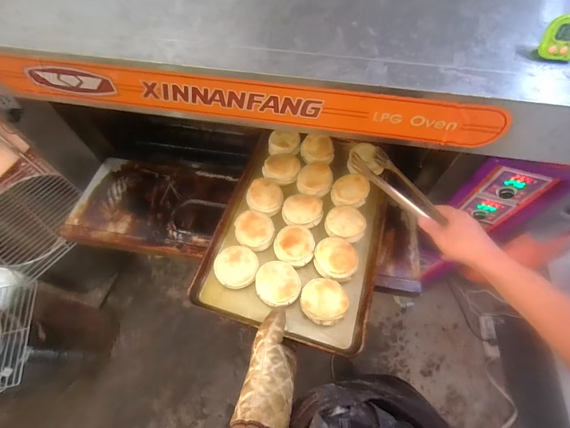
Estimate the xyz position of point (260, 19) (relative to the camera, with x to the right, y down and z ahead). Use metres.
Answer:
(-0.047, -0.374, 0.558)

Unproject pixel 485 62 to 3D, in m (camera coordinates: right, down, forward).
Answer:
(0.343, -0.259, 0.499)

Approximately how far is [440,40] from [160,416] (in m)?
1.728

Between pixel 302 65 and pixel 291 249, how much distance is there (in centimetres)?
39.9

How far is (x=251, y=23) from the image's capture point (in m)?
0.554

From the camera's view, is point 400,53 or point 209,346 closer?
point 400,53

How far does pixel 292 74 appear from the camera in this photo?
0.494 metres

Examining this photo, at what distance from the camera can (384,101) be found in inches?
19.44

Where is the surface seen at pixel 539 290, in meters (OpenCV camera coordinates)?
(0.345, 0.104, 0.397)

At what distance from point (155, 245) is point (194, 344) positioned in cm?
86.2

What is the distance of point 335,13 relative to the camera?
1.855ft

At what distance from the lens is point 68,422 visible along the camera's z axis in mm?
1400

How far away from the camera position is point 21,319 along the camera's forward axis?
1.199m

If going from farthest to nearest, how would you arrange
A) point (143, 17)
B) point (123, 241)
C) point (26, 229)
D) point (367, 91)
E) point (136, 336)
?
point (136, 336) → point (26, 229) → point (123, 241) → point (143, 17) → point (367, 91)

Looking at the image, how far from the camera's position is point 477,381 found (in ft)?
4.671

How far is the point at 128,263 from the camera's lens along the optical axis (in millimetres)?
1549

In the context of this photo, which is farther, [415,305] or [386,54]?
[415,305]

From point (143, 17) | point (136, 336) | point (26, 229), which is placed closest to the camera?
point (143, 17)

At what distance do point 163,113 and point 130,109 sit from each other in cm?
6.6

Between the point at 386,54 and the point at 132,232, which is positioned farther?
the point at 132,232

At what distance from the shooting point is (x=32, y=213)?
133.3 cm

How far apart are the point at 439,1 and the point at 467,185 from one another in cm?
39.4

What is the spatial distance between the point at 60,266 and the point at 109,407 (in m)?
0.854
